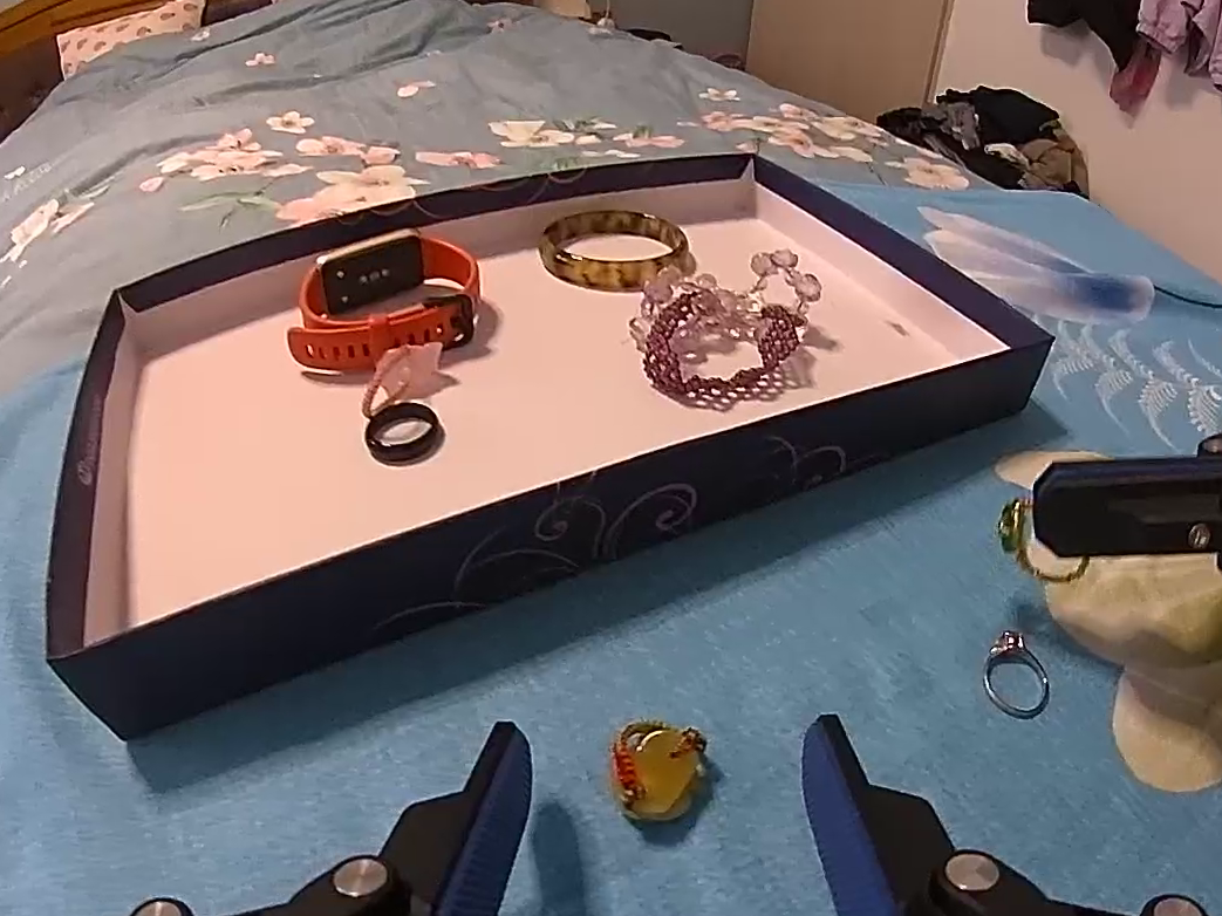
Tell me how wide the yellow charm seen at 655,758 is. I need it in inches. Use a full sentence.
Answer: Measured across, the yellow charm seen at 655,758 comes to 0.7in.
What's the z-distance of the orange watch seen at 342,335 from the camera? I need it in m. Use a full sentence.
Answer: The orange watch seen at 342,335 is at a depth of 0.206m.
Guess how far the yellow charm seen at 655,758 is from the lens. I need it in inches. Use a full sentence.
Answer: From where the picture was taken, the yellow charm seen at 655,758 is about 5.2in away.
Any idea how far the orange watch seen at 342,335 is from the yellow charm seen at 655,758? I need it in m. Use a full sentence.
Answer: The distance of the orange watch seen at 342,335 from the yellow charm seen at 655,758 is about 0.165m.
